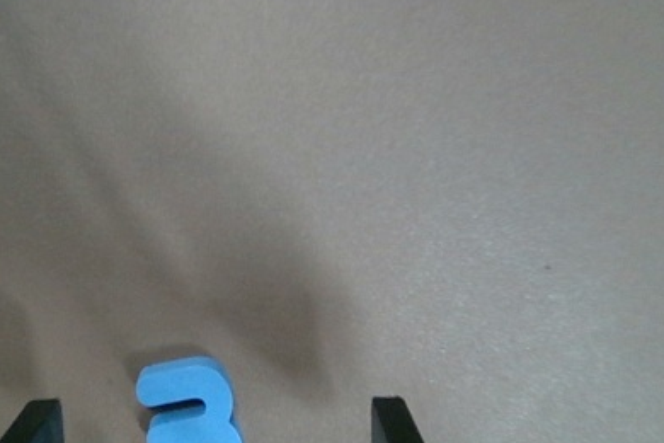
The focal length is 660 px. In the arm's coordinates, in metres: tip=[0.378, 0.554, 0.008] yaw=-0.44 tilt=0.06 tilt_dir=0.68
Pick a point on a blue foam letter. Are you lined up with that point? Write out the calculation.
Blue foam letter: pixel (191, 430)
Going straight down, the gripper lands at: (218, 406)
Gap right in the image ~ -0.007 m
Gap up in the image ~ -0.007 m
Image right, in the arm's axes = (cos(yaw), sin(yaw)) = (cos(-0.44), sin(-0.44)) = (0.905, -0.426)
Image up, in the arm's axes = (-sin(yaw), cos(yaw)) = (0.426, 0.905)
Move = gap right * image right + gap up * image up = -0.007 * (0.905, -0.426) + (-0.007) * (0.426, 0.905) = (-0.009, -0.003) m
Target = tip + move = (0.378, 0.554) + (-0.009, -0.003) = (0.369, 0.551) m
Length of the move = sqrt((-0.009)**2 + (-0.003)**2) = 0.009 m
Lined up (within 0.02 m)? 0.009 < 0.02, so yes
